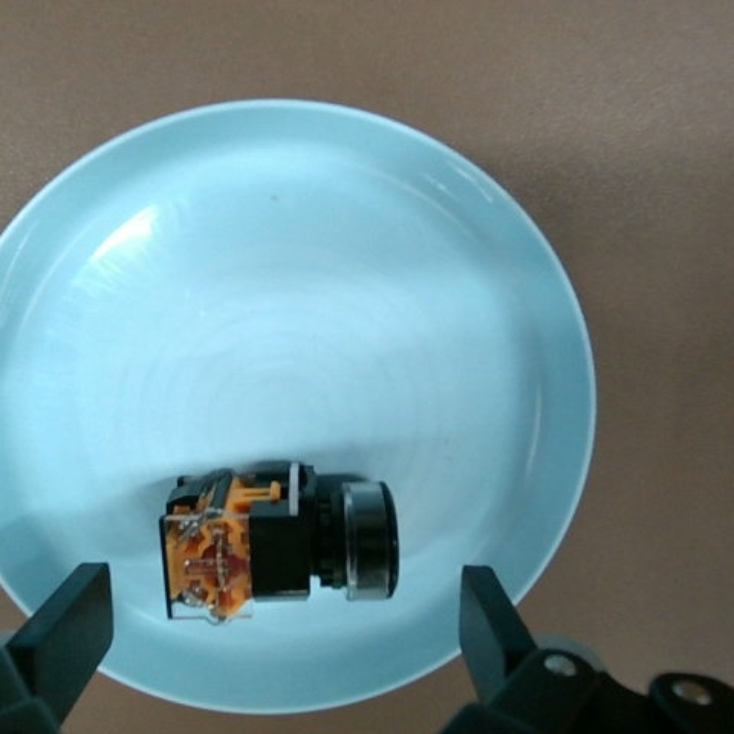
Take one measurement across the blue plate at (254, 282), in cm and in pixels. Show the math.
Physical size ≈ 18.4 cm
Opposite edges: (22, 211), (520, 597)
Apparent size = √((520 − 22)² + (597 − 211)²) = 630 px
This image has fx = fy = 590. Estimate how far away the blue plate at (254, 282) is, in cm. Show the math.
Depth = focal length × physical size ÷ apparent size = 590 × 18.4 ÷ 630 = 17.2 cm
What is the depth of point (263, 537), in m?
0.164
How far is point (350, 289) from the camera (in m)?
0.174
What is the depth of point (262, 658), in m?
0.200
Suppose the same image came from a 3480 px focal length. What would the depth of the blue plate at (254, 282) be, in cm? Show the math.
Depth = focal length × physical size ÷ apparent size = 3480 × 18.4 ÷ 630 = 101.6 cm
